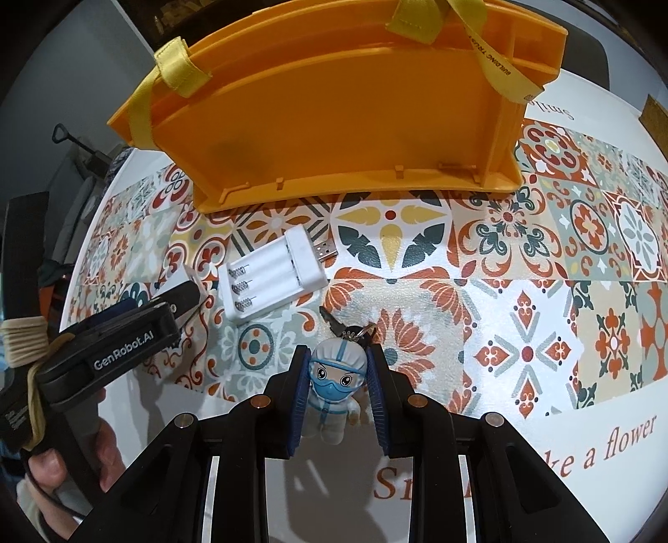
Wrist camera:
the orange basket at column 334, row 117 distance from the small figure keychain at column 336, row 389 (inches) = 6
distant one of the small figure keychain at column 336, row 389, the spot at pixel column 211, row 229 = spot at pixel column 211, row 229
camera depth of the spot at pixel column 540, row 307 (inches) = 5
depth diff the spot at pixel column 135, row 161 - the spot at pixel column 413, row 213 (inches) = 8
distance from camera to the orange basket at column 334, row 117 (inches) = 5
camera depth of the spot at pixel column 422, row 88 (inches) = 4
